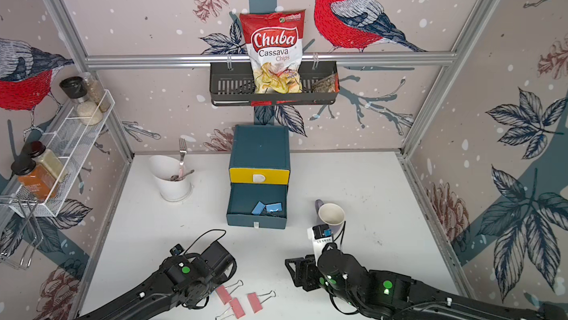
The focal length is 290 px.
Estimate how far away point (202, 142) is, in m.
1.25
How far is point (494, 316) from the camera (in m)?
0.45
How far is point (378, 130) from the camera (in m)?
1.22
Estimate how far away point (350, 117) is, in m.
1.17
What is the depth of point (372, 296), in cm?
54.2
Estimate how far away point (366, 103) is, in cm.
113.3
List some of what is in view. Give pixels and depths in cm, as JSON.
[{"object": "yellow drawer", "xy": [241, 175], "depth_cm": 90.1}, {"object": "black wire basket", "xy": [320, 89], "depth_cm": 91.3}, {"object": "metal fork", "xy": [183, 144], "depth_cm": 104.3}, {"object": "white utensil cup", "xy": [179, 188], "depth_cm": 102.6}]
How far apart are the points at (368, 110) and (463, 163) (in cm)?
37.9
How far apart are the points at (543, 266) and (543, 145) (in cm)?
28.7
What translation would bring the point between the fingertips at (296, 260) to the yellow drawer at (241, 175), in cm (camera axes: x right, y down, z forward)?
-14.9, -22.1, 14.2
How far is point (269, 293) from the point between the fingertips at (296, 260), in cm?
17.3
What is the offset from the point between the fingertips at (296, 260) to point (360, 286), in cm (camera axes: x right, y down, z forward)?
9.1, -1.1, -20.8
